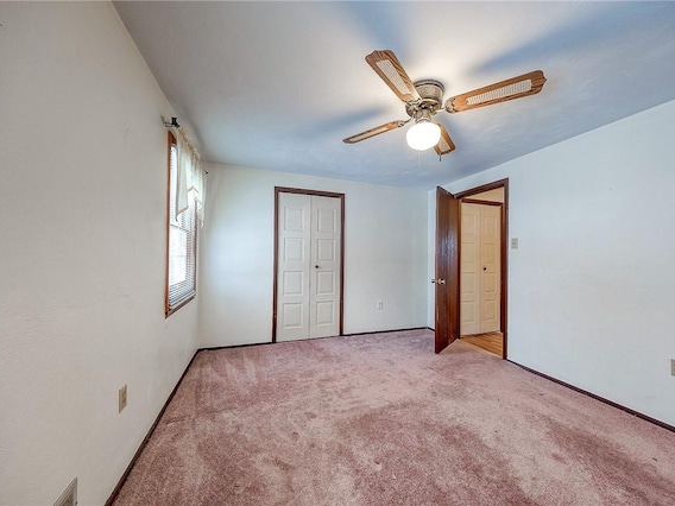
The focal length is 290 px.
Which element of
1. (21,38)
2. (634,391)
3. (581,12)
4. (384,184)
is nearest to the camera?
(21,38)

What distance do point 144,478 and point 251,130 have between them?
8.03ft

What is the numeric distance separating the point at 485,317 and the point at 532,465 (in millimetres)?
3037

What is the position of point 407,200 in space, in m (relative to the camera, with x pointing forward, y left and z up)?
(4.46, -1.12, 0.84)

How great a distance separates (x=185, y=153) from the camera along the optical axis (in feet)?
7.55

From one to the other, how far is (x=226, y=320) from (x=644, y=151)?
4258 mm

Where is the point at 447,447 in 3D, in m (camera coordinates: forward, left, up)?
(1.69, -0.67, -1.17)

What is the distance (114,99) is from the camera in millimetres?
1380

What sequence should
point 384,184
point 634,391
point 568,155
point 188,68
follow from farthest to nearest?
1. point 384,184
2. point 568,155
3. point 634,391
4. point 188,68

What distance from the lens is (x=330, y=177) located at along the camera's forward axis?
13.1 ft

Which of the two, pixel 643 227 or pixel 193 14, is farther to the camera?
pixel 643 227

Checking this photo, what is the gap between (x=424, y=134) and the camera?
1.72 metres

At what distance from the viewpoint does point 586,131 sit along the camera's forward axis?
7.64ft

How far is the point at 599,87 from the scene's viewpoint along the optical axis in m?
1.73

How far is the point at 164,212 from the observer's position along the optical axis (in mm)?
2077

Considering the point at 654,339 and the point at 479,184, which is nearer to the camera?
the point at 654,339

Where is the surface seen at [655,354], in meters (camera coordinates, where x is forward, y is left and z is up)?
(1.94, -2.28, -0.73)

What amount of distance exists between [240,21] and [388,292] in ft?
12.0

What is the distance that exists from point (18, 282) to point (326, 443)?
1.64 metres

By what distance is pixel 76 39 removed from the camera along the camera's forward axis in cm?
110

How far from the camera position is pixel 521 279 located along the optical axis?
2982 millimetres

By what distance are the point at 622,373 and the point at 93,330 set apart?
3.39 meters

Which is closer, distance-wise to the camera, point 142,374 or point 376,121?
point 142,374
